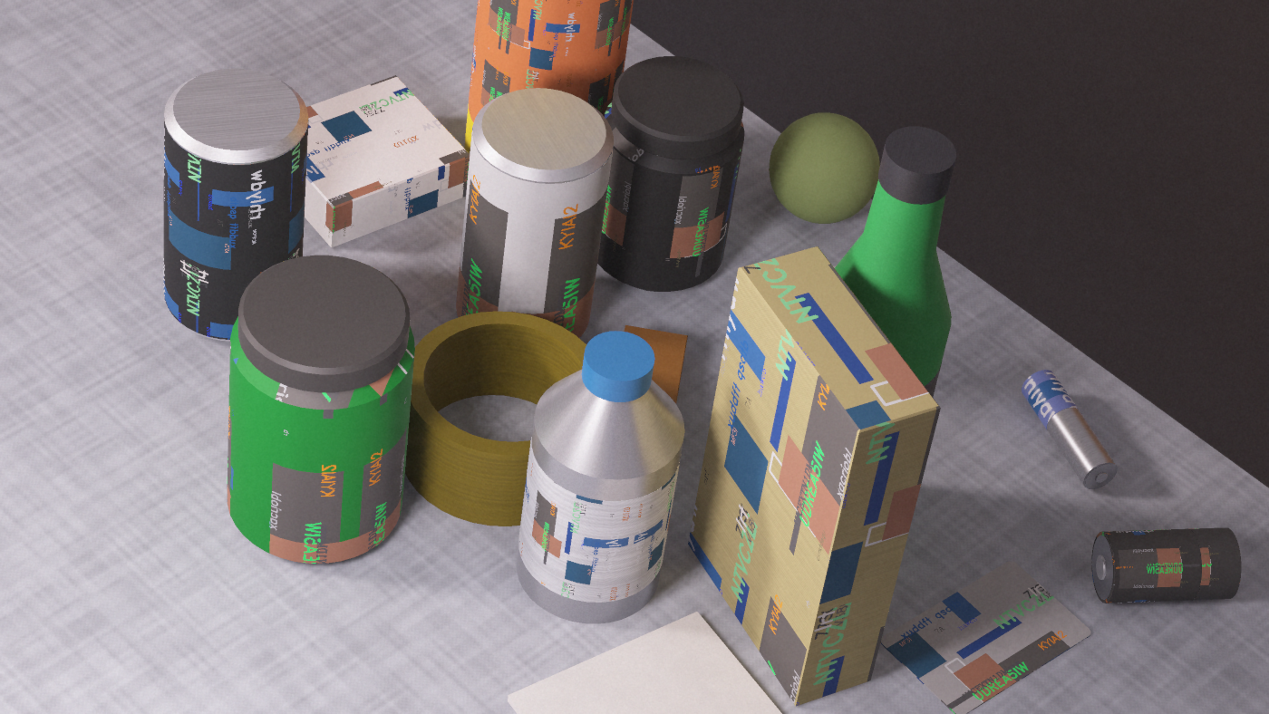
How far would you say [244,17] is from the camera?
164.6cm

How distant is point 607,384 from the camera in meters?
1.29

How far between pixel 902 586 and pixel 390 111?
0.37 meters

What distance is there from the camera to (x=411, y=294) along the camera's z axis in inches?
59.42

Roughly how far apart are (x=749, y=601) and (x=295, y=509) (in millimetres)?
206

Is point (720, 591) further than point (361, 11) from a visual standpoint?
No

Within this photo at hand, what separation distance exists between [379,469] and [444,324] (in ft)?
0.35

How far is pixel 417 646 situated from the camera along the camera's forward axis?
1352 millimetres

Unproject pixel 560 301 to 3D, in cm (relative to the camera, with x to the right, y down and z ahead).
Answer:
(-3.5, -2.7, 145.9)

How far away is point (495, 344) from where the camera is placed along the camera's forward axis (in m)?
1.44

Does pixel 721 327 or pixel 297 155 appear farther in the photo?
pixel 721 327

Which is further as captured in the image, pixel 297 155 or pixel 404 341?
pixel 297 155

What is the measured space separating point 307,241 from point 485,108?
0.486 feet

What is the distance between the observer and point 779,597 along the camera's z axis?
1.33 meters

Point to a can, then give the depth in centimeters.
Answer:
(535, 207), 141.2 centimeters

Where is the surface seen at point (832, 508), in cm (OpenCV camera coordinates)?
(8.2, 6.3, 126.6)

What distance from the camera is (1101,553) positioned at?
4.619 ft

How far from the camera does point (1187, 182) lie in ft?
8.56
